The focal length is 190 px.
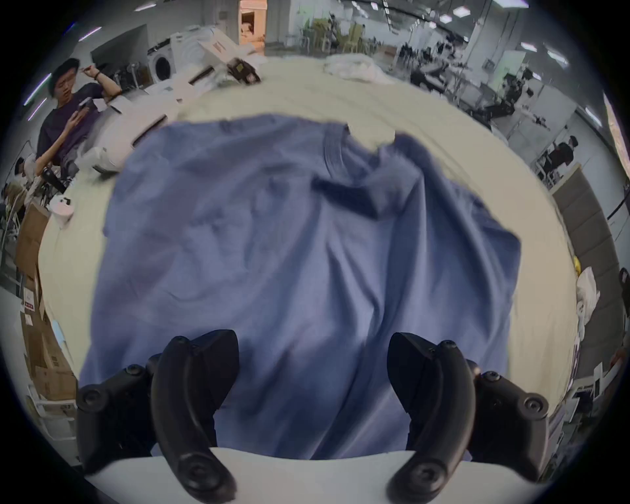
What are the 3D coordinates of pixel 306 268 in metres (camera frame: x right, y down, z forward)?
(-0.007, 0.014, 0.156)

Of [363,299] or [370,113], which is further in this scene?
[370,113]

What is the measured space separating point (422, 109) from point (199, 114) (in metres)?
0.553

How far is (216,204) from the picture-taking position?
0.168 meters

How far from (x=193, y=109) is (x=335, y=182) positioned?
0.372m

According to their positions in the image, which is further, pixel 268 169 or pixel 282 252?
pixel 268 169

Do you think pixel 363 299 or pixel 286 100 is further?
pixel 286 100

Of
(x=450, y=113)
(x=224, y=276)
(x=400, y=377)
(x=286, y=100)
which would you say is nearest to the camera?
(x=400, y=377)

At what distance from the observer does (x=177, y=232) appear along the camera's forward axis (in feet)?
0.491

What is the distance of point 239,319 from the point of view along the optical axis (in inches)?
5.34

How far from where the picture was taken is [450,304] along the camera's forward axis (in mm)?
163

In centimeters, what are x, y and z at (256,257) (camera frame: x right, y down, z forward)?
(-5.1, 0.4, 15.7)

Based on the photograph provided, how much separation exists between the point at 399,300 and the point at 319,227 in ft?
0.327

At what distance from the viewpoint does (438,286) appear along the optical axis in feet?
0.561

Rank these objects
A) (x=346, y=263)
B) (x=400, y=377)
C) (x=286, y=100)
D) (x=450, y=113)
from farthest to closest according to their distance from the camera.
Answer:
(x=450, y=113), (x=286, y=100), (x=346, y=263), (x=400, y=377)

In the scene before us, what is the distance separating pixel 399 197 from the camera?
0.185m

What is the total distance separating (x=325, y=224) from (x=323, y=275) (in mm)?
50

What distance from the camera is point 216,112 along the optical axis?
0.819 feet

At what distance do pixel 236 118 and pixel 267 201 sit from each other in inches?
7.56

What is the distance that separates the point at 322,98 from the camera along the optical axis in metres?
0.290

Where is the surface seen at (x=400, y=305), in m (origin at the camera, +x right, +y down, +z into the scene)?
(0.075, 0.047, 0.149)

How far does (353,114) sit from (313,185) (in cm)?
20.3

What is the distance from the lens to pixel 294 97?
28.4 centimetres
